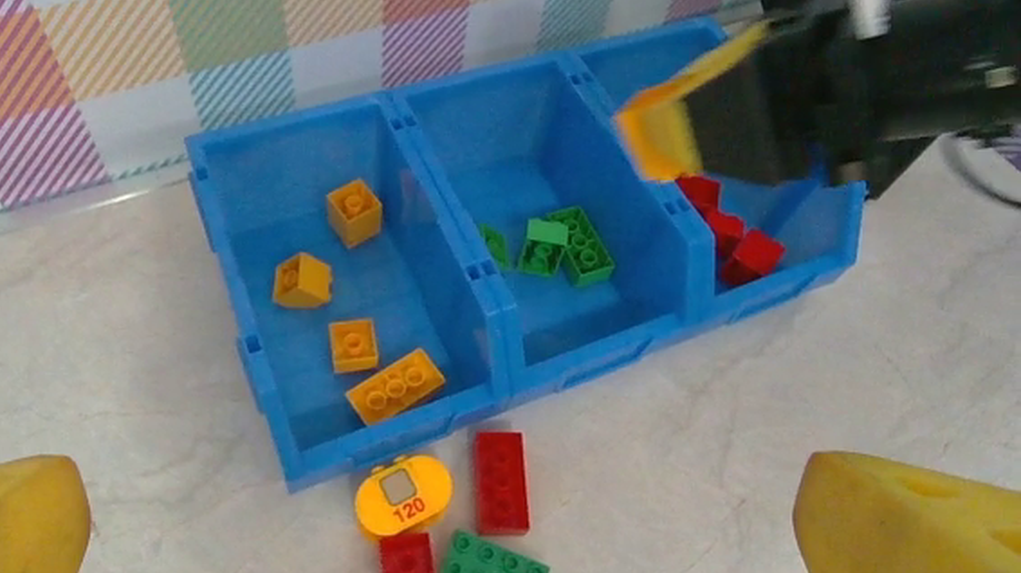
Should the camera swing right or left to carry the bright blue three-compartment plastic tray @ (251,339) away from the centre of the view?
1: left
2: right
2
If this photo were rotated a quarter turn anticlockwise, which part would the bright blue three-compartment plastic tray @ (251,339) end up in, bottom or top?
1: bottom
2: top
1
